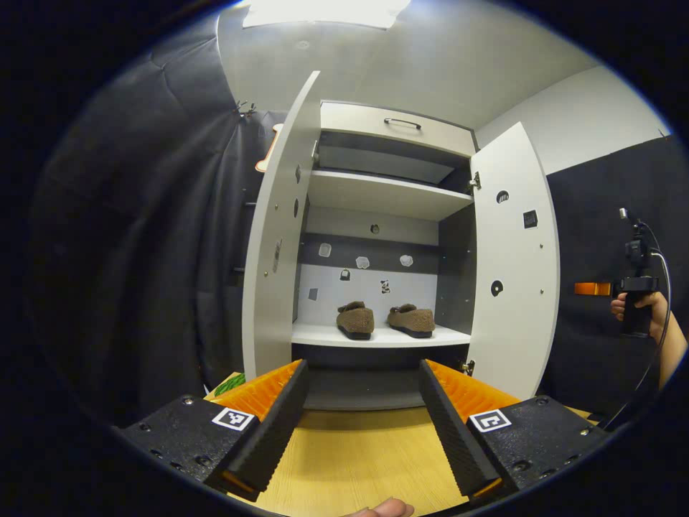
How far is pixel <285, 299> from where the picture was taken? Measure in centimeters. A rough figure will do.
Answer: 40 centimeters
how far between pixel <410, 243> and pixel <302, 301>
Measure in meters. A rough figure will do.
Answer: 0.44 meters
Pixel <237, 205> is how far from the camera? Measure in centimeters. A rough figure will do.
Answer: 81 centimeters
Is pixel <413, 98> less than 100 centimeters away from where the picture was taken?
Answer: No
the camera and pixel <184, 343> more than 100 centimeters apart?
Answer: No
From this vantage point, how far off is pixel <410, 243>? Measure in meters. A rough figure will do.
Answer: 0.79 meters
